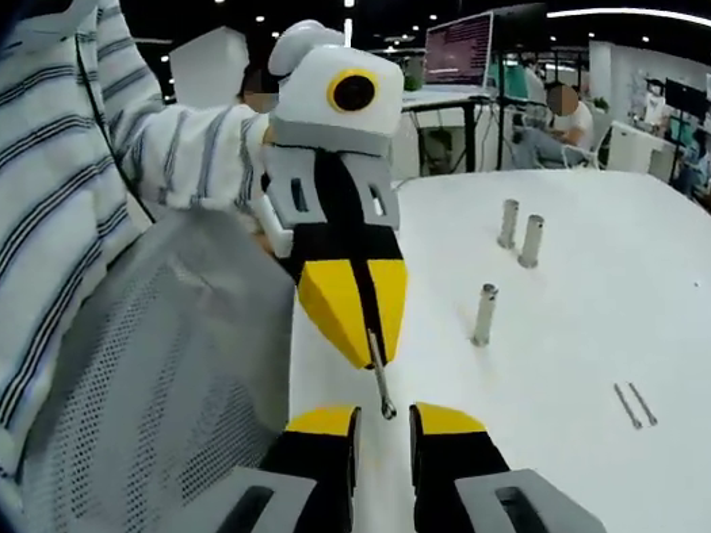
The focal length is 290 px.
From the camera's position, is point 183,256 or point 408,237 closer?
point 183,256

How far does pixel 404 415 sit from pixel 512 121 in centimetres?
234.4

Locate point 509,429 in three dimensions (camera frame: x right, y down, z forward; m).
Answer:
(0.113, 0.121, 0.165)

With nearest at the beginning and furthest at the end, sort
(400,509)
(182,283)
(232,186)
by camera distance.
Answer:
(400,509) → (182,283) → (232,186)

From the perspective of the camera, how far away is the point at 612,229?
1.130 feet

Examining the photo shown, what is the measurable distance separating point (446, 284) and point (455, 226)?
13.6 centimetres

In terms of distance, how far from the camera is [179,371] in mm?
189

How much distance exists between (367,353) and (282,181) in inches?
3.73

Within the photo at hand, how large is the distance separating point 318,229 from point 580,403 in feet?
0.783

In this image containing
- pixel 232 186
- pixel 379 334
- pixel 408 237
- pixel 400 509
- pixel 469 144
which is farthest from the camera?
pixel 469 144

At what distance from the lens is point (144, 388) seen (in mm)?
156

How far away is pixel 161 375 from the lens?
0.174m

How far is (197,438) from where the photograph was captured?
0.546 ft

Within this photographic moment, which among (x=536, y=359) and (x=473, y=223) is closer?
(x=536, y=359)

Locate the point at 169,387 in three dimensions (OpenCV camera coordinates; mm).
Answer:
(-146, 91, 174)

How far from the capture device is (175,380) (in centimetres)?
18.1

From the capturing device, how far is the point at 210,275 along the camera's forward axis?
264 mm

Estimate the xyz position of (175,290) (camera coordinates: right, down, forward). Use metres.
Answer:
(-0.164, 0.019, 0.223)

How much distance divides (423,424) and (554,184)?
0.639 m

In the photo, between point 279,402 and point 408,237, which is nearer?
point 279,402

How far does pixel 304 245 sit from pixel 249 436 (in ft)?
0.606

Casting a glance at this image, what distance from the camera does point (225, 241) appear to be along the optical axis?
11.68 inches

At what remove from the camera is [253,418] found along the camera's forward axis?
0.709 ft
